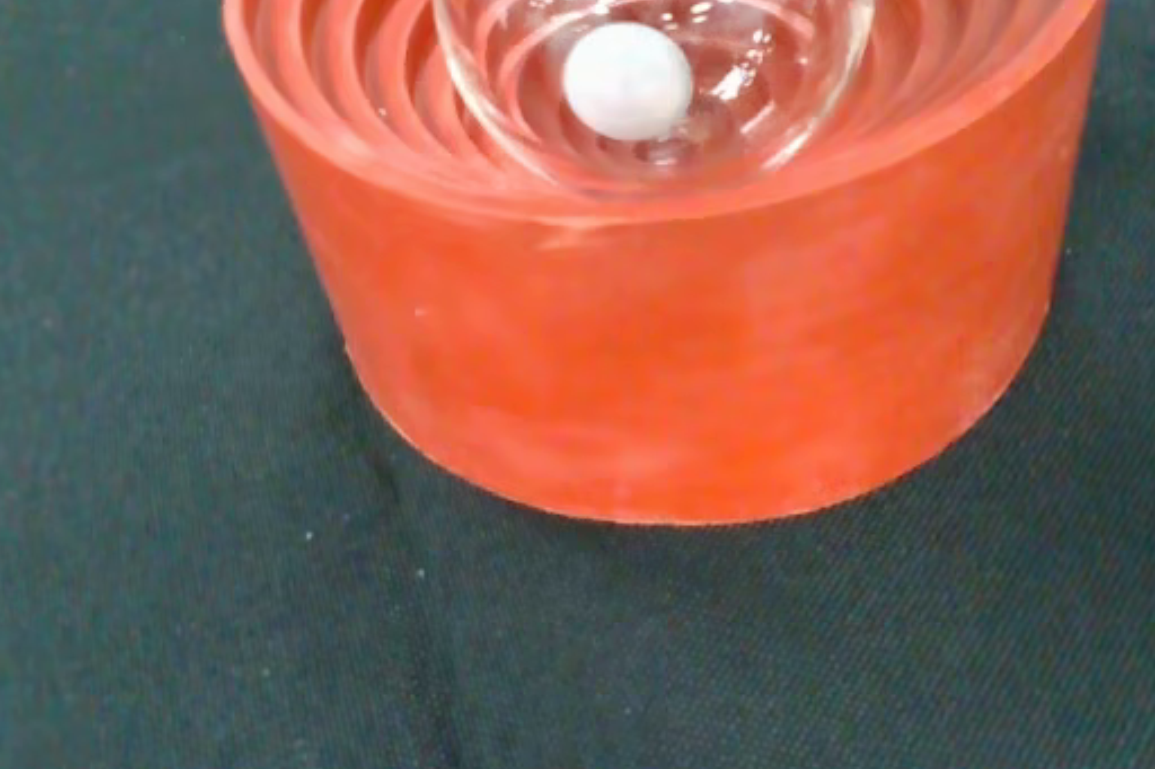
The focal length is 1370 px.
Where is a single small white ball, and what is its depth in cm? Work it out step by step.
Pixel: (630, 84)
Opposite edges: (562, 82), (691, 82)
Size in the image = 691 − 562 = 129 px
Actual size ≈ 1.3 cm
Depth = focal length × actual size / size in the image = 1370 × 1.3 / 129 = 13.8 cm
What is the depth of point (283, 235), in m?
0.198
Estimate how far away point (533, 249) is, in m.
0.125
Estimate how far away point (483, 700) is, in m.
0.144
